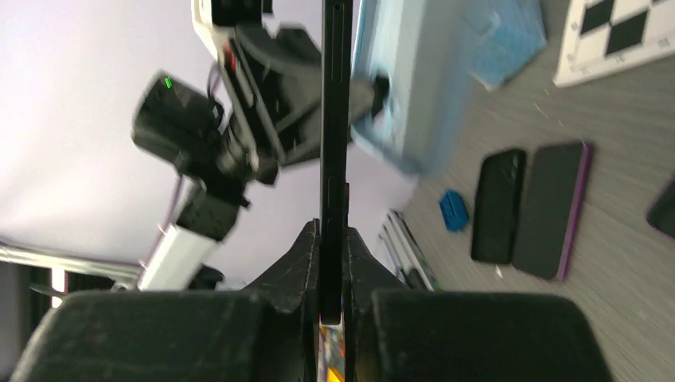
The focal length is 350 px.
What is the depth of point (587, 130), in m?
0.347
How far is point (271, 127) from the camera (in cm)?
22.6
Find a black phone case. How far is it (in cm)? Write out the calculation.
Location: (502, 169)
Edge pixels: (488, 262), (505, 150)
Span in the image = √((505 − 488)² + (262 − 150)²) = 113 px
Actual span ≈ 15.0 cm
Depth = focal length × actual span / span in the image = 350 × 15.0 / 113 = 46.5 cm
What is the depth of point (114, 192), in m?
0.743
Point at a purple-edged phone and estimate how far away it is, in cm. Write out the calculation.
Location: (561, 162)
Edge pixels: (536, 275), (566, 143)
Span in the image = √((566 − 536)² + (275 − 143)²) = 135 px
Actual span ≈ 14.3 cm
Depth = focal length × actual span / span in the image = 350 × 14.3 / 135 = 37.1 cm
